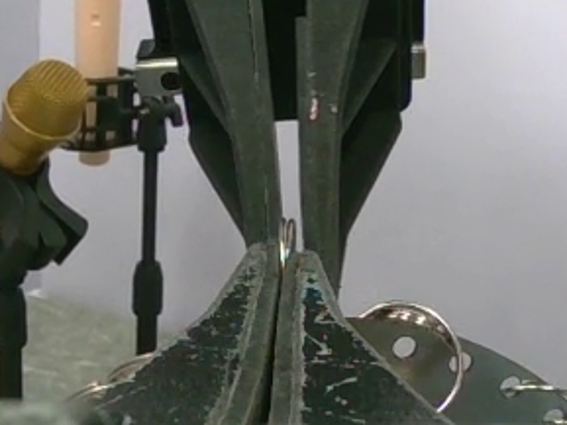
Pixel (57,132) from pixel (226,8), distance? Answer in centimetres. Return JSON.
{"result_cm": 37.9}
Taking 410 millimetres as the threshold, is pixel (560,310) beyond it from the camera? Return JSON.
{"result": true}
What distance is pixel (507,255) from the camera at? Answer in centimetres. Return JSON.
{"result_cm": 80.0}
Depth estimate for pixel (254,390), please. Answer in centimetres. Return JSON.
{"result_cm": 8.7}
